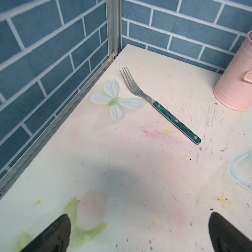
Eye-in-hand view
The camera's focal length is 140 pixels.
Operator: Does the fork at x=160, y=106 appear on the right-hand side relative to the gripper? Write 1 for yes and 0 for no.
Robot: 1
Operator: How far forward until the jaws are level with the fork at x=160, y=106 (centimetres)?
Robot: The forward offset of the fork at x=160, y=106 from the gripper's fingertips along the gripper's pointing direction is 23.1 centimetres.
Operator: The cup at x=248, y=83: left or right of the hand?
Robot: In the photo, the cup at x=248, y=83 is found to the right of the gripper.
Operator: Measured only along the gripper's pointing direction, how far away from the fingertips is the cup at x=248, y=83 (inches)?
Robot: Projected onto the approach axis, the distance from the fingertips to the cup at x=248, y=83 comes to 9.1 inches.
